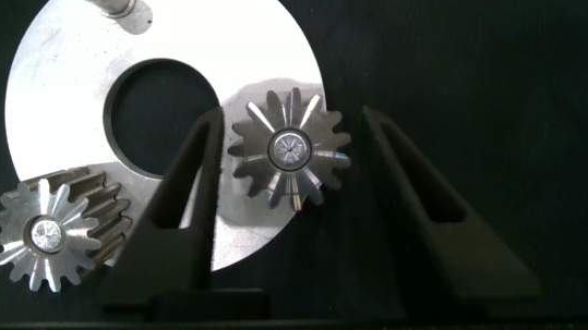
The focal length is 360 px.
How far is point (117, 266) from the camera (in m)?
0.069
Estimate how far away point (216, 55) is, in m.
0.143
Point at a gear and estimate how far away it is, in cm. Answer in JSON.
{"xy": [62, 222], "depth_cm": 12.2}
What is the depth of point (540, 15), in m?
0.144
